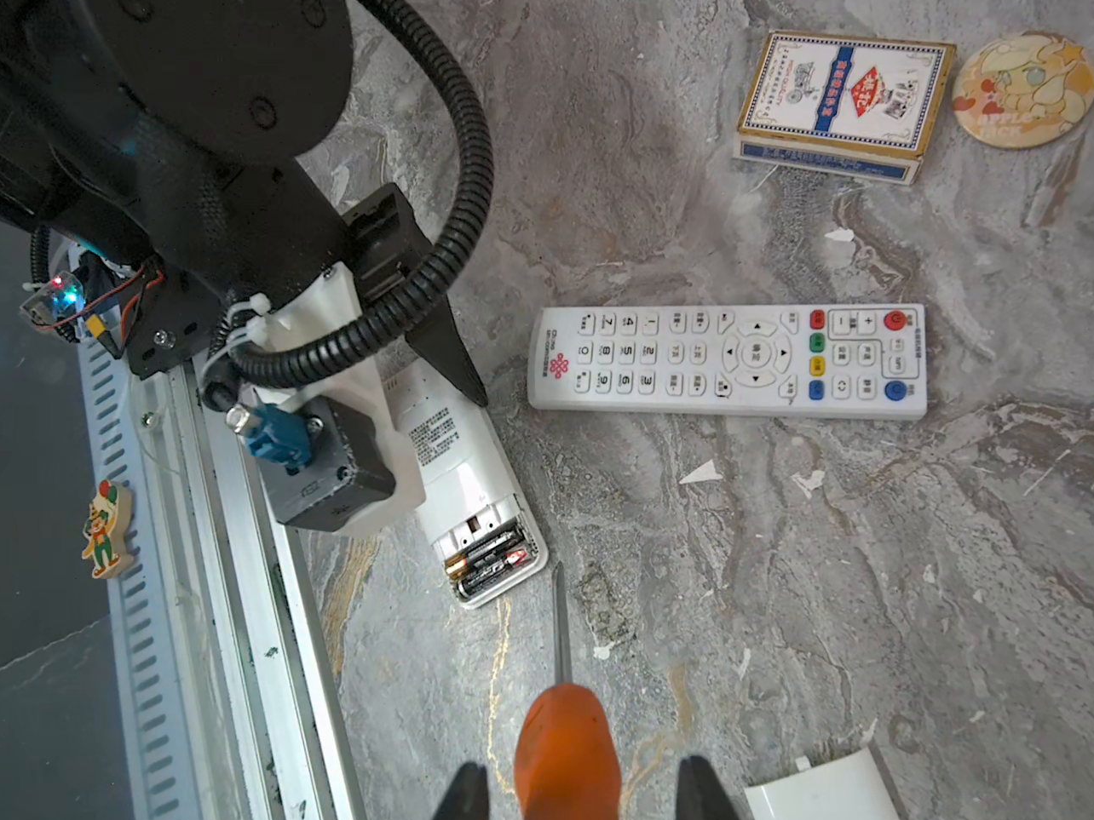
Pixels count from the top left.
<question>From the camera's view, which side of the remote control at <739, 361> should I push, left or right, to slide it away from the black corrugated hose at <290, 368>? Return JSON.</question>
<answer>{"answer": "left"}</answer>
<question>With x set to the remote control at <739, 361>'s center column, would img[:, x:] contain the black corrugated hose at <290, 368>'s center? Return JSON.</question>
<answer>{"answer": "no"}</answer>
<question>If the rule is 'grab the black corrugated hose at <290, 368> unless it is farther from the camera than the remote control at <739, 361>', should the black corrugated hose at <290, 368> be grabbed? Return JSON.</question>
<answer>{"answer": "yes"}</answer>
